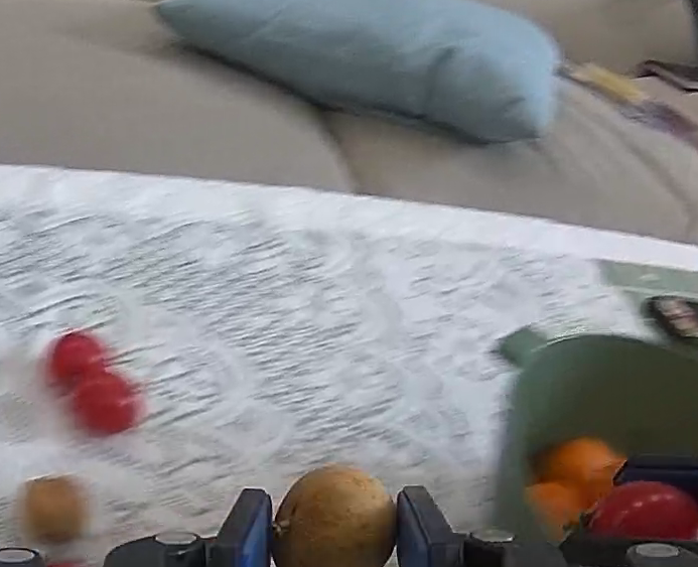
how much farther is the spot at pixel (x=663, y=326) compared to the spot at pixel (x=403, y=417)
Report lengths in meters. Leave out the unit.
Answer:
0.167
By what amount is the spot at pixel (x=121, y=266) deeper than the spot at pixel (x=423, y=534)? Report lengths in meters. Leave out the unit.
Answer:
0.332
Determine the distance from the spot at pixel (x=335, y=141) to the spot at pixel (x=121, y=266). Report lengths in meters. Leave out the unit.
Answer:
0.403
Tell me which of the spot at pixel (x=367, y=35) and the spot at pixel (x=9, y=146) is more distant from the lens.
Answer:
spot at pixel (x=367, y=35)
